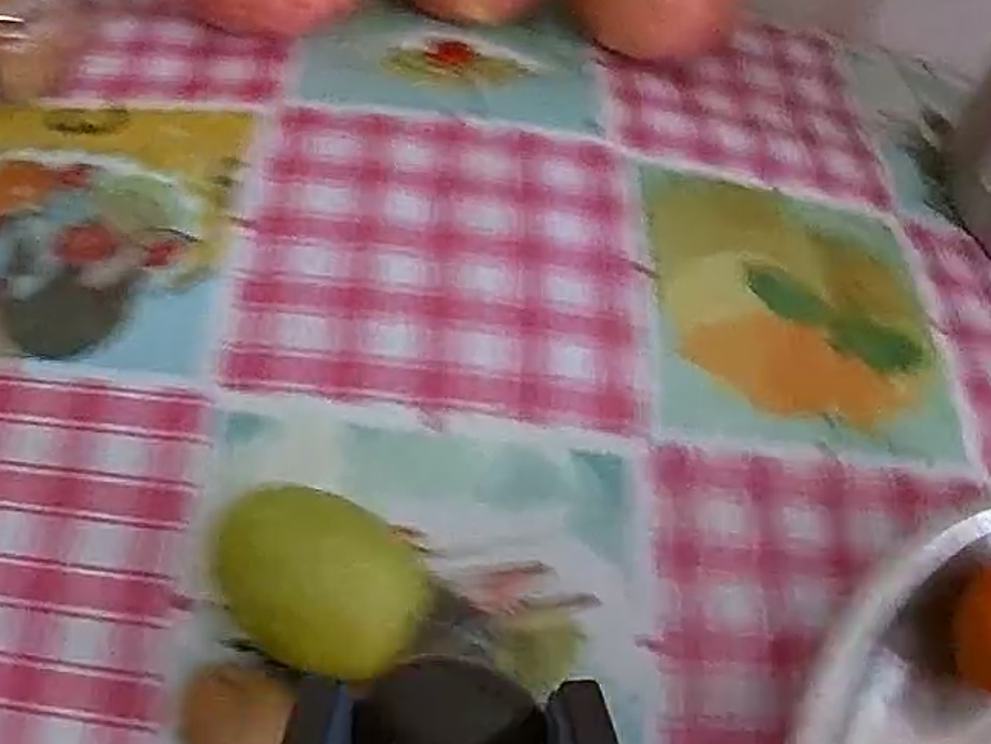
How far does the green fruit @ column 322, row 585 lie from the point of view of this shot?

About 0.200 meters.

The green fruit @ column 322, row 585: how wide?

About 0.050 meters.

